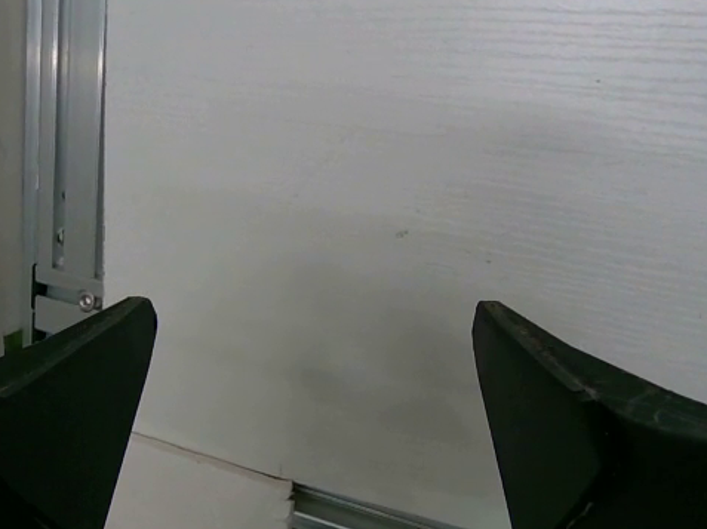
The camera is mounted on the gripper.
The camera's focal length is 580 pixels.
the spot at [470, 439] or the spot at [682, 405] nearer to camera
A: the spot at [682, 405]
B: the spot at [470, 439]
A
Guess how far the spot at [414, 329] is from the lens.
A: 12.1cm
B: 25.9cm
B
Report the depth value at the spot at [237, 263].
A: 16.4cm
B: 27.6cm
C: 9.7cm
B
how much farther is the spot at [43, 169] compared to the spot at [510, 148]
A: 9.5cm
B: 0.9cm
C: 2.0cm
D: 4.4cm
A
depth of the spot at [515, 83]
A: 15.9cm
B: 22.7cm
B
Distance, the spot at [43, 169] to the spot at [237, 263]?
A: 9.4cm
B: 14.5cm
B
